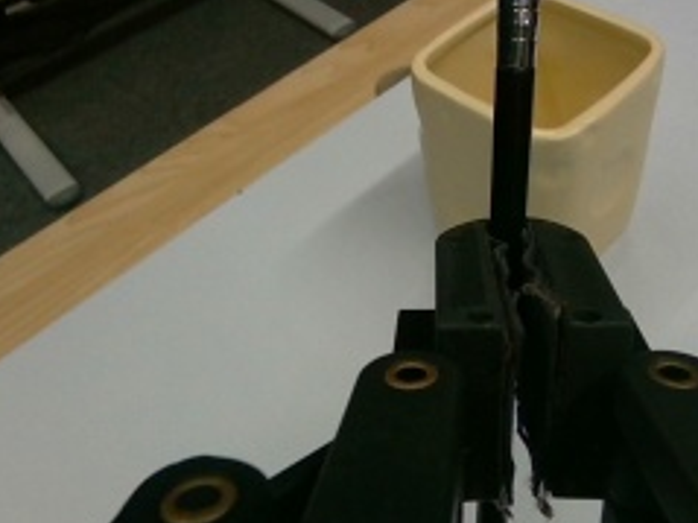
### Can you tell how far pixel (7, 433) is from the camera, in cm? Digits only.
32.1

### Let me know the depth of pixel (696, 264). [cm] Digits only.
29.6

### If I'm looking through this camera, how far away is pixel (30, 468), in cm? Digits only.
30.6

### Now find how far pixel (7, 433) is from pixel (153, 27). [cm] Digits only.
166.9

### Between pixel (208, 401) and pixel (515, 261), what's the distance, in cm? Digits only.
23.1

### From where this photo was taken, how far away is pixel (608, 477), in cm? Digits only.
7.8

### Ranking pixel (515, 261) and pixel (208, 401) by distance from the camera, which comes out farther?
pixel (208, 401)

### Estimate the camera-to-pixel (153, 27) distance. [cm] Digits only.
178.6

